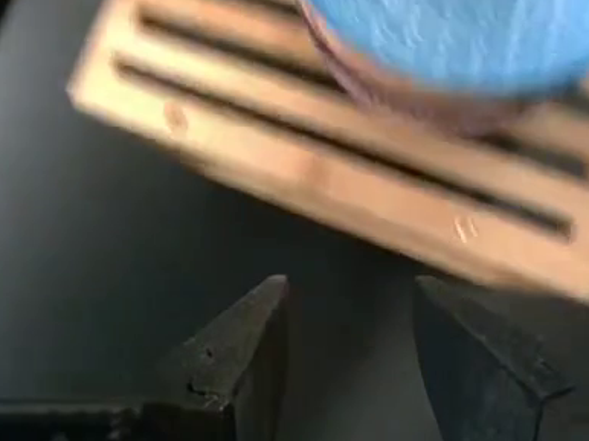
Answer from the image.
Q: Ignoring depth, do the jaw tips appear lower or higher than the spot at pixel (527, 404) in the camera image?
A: Higher
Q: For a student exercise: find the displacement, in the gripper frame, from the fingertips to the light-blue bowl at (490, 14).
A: Right by 43 millimeters, up by 60 millimeters and forward by 56 millimeters
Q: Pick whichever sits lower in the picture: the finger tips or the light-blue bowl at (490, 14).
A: The finger tips
